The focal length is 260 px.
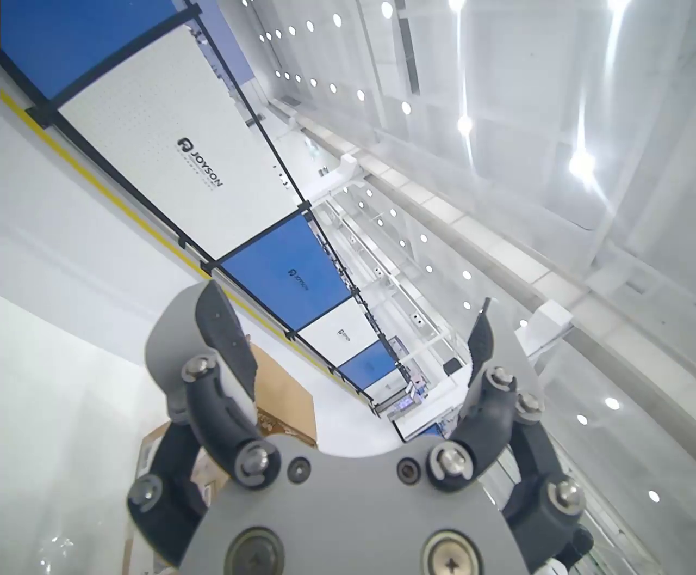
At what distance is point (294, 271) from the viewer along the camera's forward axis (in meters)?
2.915

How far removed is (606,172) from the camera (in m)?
5.493

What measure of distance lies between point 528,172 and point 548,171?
51.4 centimetres

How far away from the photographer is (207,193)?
2057 mm

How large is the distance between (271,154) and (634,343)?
8.515 m

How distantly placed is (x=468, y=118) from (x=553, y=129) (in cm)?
237.2

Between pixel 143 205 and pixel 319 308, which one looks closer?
pixel 143 205

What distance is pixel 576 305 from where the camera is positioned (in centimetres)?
668.9

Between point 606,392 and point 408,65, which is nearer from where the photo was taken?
point 606,392

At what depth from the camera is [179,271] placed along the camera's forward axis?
2032 millimetres

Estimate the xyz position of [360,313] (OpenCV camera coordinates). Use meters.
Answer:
(0.086, 0.394, 3.878)

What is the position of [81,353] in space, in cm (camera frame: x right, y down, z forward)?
(-44.3, 10.6, 39.3)

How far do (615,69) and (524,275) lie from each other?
16.470 ft

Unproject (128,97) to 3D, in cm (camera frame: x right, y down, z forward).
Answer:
(-144.3, -120.2, 151.9)

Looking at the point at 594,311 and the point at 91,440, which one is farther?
the point at 594,311

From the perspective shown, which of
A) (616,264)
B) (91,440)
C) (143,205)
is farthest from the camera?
(616,264)

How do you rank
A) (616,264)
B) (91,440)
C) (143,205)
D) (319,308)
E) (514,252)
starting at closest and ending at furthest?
(91,440), (143,205), (319,308), (616,264), (514,252)

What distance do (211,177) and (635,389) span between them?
9394 millimetres

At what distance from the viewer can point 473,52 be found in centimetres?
618.4

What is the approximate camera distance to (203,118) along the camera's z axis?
69.04 inches

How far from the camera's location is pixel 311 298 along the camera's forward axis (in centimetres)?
327.1

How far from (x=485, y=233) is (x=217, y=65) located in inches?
342.22

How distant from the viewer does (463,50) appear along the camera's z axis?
20.849 ft
